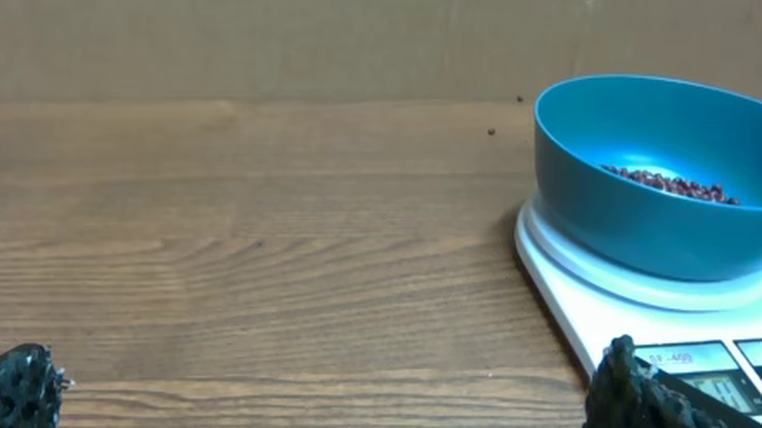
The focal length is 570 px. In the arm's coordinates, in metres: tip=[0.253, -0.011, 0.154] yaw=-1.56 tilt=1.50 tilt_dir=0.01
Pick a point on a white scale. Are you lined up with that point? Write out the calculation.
White scale: at (743, 335)
Going straight down, the gripper lands: below the image
Offset right in the image ≈ 0.225 m
Offset up in the image ≈ 0.151 m
Image right, in the arm's axes = (cos(yaw), sin(yaw)) = (cos(-1.56), sin(-1.56)) = (0.011, -1.000)
Image up, in the arm's axes = (-sin(yaw), cos(yaw)) = (1.000, 0.011)
Move = offset right × image right + offset up × image up = 0.225 × (0.011, -1.000) + 0.151 × (1.000, 0.011) = (0.153, -0.223) m
Goal = tip + move = (0.253, -0.011) + (0.153, -0.223) = (0.406, -0.234) m
Distance to move = √(0.153² + (-0.223)²) = 0.270 m
Lined up (within 0.02 m)? 0.270 ≥ 0.02, so no
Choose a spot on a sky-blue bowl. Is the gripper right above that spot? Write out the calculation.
Sky-blue bowl: at (674, 127)
Going straight down, the gripper lands: below the image
Offset right in the image ≈ 0.245 m
Offset up in the image ≈ 0.295 m
Image right, in the arm's axes = (cos(yaw), sin(yaw)) = (cos(-1.56), sin(-1.56)) = (0.011, -1.000)
Image up, in the arm's axes = (-sin(yaw), cos(yaw)) = (1.000, 0.011)
Move = offset right × image right + offset up × image up = 0.245 × (0.011, -1.000) + 0.295 × (1.000, 0.011) = (0.298, -0.242) m
Goal = tip + move = (0.253, -0.011) + (0.298, -0.242) = (0.551, -0.253) m
Distance to move = √(0.298² + (-0.242)²) = 0.384 m
Lined up (within 0.02 m)? 0.384 ≥ 0.02, so no
